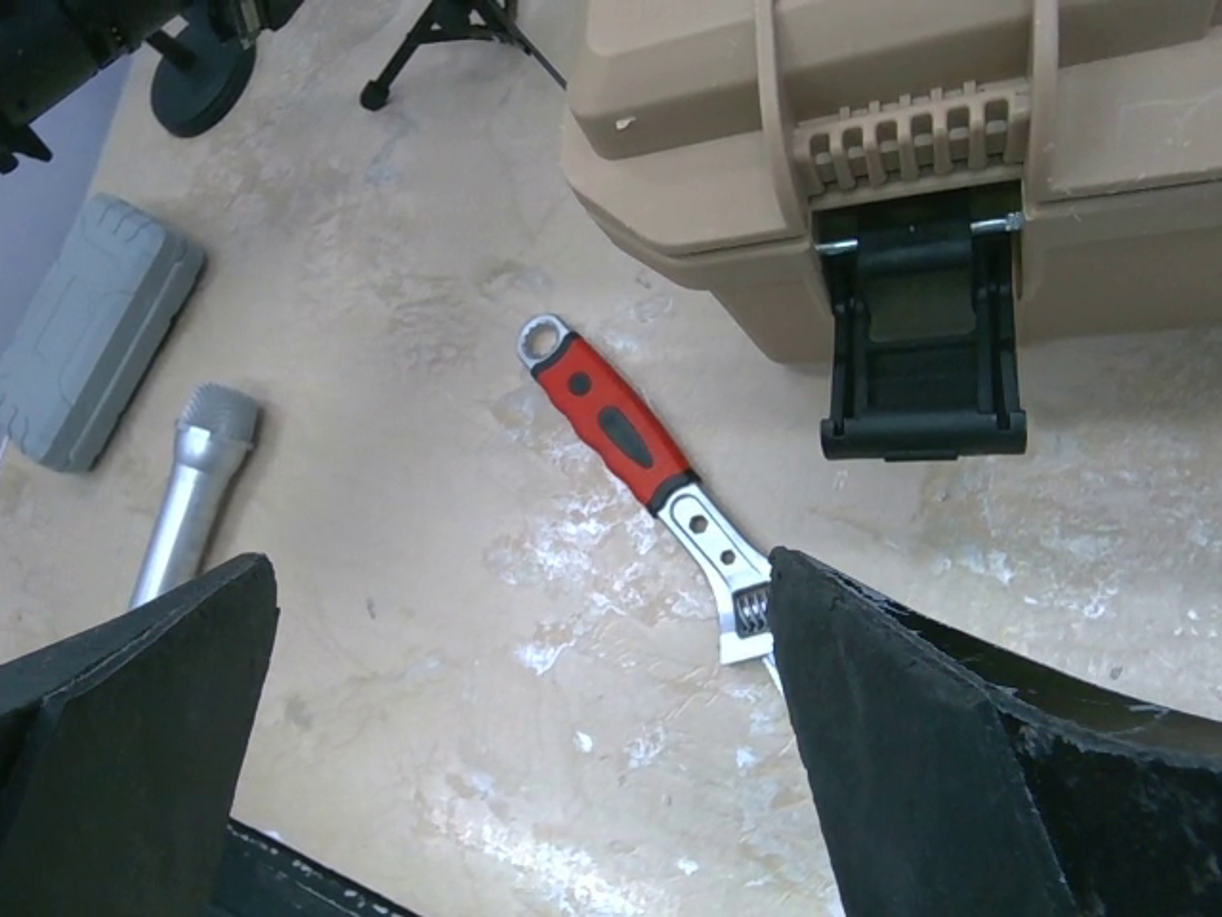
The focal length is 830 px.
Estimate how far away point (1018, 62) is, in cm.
17.8
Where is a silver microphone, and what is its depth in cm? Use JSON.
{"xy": [218, 419], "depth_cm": 52.4}
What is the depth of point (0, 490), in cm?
69.3
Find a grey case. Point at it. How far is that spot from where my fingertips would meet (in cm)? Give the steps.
Where the fingertips would meet: pixel (512, 617), depth ≈ 14.8 cm
Grey case: pixel (117, 285), depth ≈ 60.0 cm
Forward = object depth − fingertip depth = 60.0 − 14.8 = 45.2 cm
Right of the fingertips ≈ -29.4 cm
Down from the fingertips ≈ -16.0 cm
Straight-line distance = √(forward² + right² + down²) = √(45.2² + (-29.4)² + (-16.0)²) = 56.2 cm
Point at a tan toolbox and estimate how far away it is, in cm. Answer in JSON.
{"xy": [797, 132], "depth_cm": 20.3}
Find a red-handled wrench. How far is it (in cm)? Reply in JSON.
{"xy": [617, 425], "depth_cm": 41.2}
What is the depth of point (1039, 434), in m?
0.34
